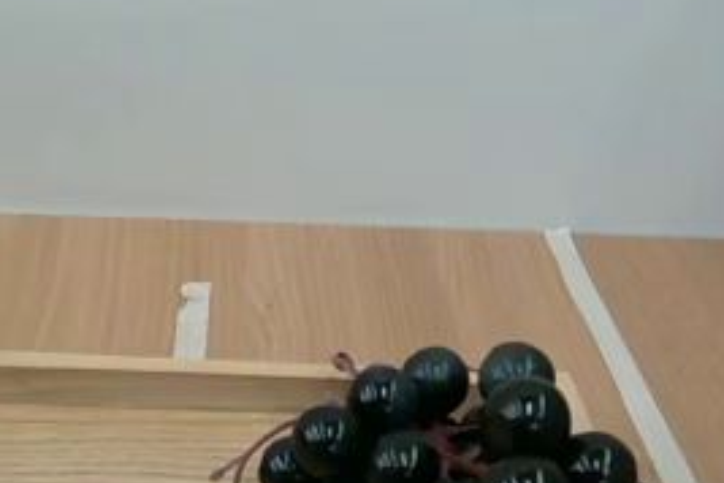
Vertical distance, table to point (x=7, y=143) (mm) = 34
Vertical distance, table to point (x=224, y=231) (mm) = 0
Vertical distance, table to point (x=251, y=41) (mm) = 83
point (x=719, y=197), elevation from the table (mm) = 22
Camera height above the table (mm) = 217
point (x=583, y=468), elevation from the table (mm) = 60
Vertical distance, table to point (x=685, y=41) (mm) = 92
